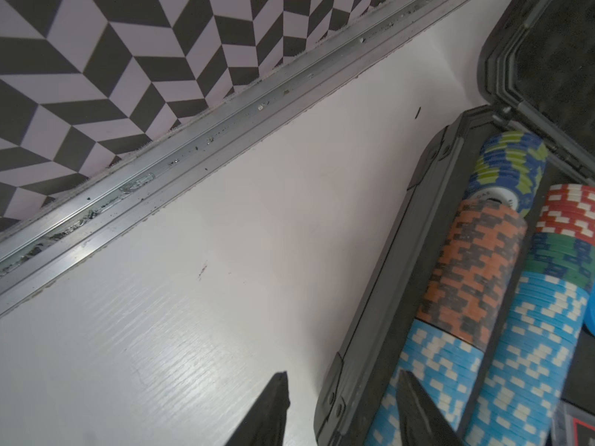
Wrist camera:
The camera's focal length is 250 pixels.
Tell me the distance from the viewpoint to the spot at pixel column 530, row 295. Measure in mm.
139 millimetres.
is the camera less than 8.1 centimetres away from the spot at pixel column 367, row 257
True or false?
False.
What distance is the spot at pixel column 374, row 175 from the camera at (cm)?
20.4 centimetres.
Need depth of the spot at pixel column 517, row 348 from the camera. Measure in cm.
13.4 centimetres.
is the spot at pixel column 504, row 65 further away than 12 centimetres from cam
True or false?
True.
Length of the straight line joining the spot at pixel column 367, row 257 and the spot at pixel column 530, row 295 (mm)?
101 millimetres.
